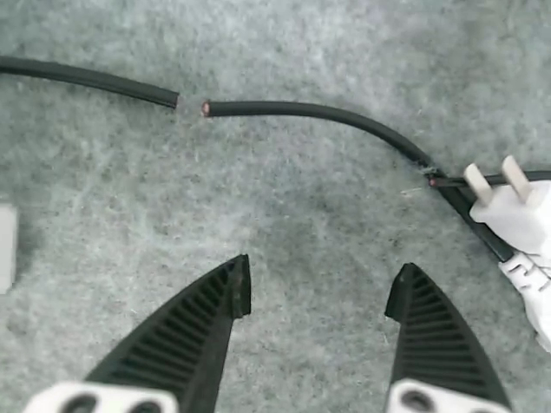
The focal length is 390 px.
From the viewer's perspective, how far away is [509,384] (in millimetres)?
151

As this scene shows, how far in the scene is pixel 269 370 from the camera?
14.6 cm

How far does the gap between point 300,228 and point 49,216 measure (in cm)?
8.7

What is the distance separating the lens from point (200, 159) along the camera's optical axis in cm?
13.7

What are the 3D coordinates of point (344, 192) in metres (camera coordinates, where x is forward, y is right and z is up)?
(0.140, 0.025, 0.005)

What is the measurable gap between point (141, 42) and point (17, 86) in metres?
0.044

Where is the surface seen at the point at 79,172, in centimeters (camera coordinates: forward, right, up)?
(13.6, -6.7, 1.2)

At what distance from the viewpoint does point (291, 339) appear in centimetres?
14.5

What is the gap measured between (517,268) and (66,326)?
162mm

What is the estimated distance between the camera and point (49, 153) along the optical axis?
0.441 ft

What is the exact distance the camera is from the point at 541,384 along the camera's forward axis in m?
0.151

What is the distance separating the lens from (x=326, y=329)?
14.5cm

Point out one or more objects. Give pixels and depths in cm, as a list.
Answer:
- white two-prong plug (518, 215): 12.4 cm

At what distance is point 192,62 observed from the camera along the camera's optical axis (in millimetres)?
133
